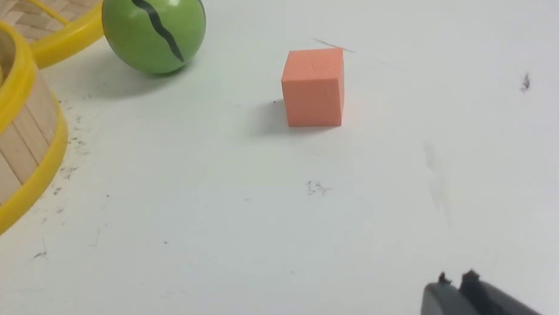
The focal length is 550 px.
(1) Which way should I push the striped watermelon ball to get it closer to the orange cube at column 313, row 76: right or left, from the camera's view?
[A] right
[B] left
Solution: [A] right
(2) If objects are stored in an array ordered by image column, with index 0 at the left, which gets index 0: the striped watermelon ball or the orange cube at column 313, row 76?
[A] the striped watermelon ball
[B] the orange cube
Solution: [A] the striped watermelon ball
